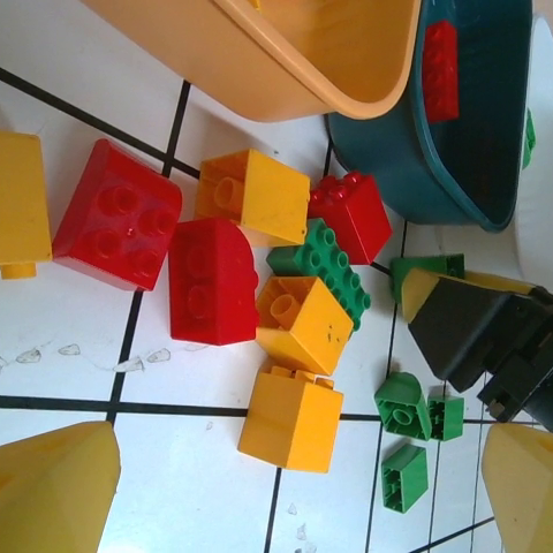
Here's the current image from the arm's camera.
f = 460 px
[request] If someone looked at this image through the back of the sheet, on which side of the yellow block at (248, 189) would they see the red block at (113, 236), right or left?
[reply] right
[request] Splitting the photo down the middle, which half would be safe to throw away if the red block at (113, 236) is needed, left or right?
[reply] right
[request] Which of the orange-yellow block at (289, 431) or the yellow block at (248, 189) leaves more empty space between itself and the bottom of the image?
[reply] the yellow block
